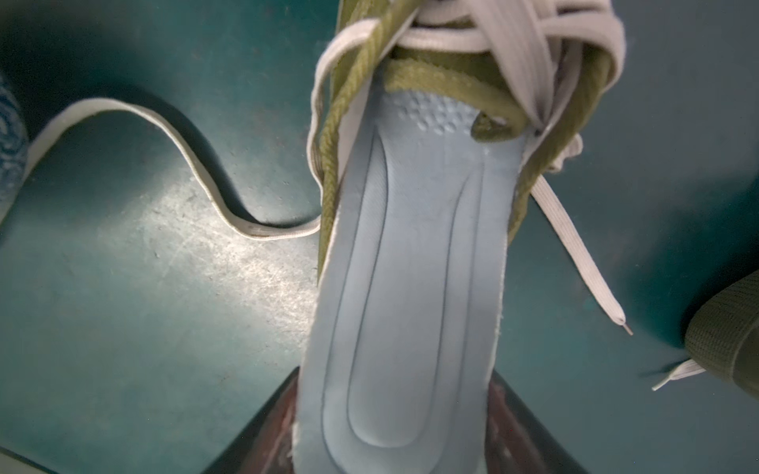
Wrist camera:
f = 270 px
**Question:** Is 1 in more than the distance from the fingertips to the pale blue insole at 411,267?
**Answer:** Nope

